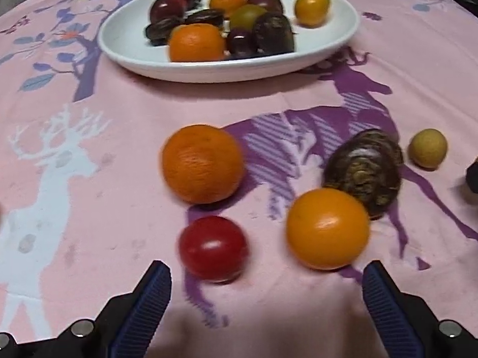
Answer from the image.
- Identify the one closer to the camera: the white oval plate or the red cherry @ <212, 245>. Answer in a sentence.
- The red cherry sits closer.
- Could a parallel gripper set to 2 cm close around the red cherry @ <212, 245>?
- no
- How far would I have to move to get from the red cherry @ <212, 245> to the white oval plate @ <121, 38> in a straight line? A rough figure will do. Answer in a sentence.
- I get 25 cm.
